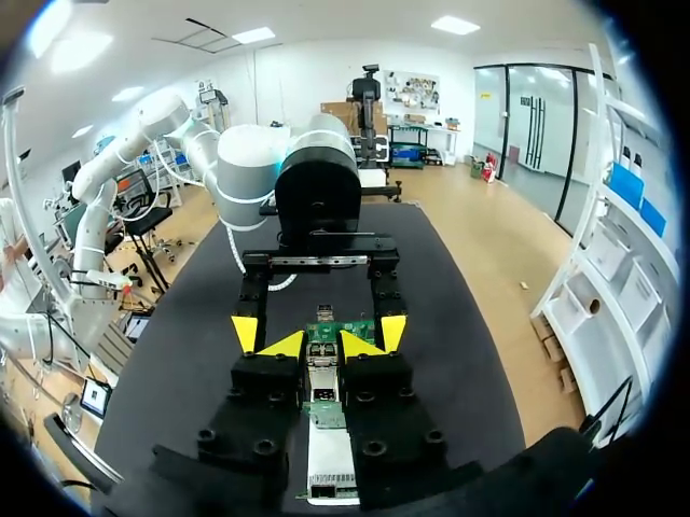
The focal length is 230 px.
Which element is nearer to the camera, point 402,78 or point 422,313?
point 422,313

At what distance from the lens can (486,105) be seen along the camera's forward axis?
292.2cm

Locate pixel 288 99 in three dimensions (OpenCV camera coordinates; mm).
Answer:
(-728, -2595, 3219)

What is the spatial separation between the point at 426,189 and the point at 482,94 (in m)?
2.815

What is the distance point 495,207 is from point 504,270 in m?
1.292

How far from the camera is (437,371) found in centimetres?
27.2

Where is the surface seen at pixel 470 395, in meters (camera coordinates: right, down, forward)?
(0.196, 0.204, 0.227)

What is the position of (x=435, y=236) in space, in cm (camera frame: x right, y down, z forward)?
(26.9, -3.9, 54.8)

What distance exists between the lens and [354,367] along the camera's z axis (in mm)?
76

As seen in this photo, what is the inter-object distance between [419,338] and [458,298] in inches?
4.84

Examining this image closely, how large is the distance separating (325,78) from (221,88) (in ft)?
6.205

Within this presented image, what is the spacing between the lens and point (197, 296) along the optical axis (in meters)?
0.432

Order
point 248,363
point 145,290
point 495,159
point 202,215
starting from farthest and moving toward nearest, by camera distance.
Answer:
point 495,159 → point 202,215 → point 145,290 → point 248,363

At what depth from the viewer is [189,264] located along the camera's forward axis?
0.532 metres

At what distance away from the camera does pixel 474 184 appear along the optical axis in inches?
113.47

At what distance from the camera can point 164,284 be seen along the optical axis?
132.6cm

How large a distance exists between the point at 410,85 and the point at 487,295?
376.5 cm

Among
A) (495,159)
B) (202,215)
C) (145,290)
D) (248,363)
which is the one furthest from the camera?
(495,159)

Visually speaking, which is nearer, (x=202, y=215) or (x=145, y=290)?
(x=145, y=290)

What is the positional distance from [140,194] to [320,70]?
129.19 inches

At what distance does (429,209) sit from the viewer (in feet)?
7.423

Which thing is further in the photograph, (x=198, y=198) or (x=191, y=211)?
(x=198, y=198)

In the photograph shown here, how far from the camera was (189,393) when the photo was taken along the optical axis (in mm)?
253
